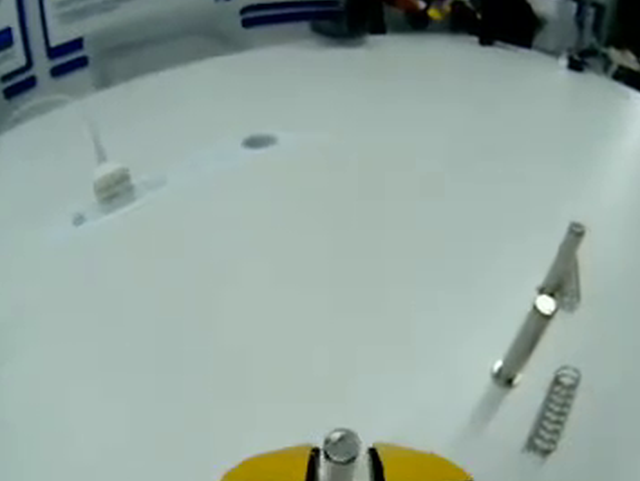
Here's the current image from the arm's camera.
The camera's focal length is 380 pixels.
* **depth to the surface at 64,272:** 25.4 cm
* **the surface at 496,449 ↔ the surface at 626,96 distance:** 134.3 cm
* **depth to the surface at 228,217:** 30.2 cm
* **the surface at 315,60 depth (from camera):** 79.4 cm
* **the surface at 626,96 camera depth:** 91.2 cm
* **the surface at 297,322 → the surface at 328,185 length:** 15.8 cm
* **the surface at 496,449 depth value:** 15.0 cm
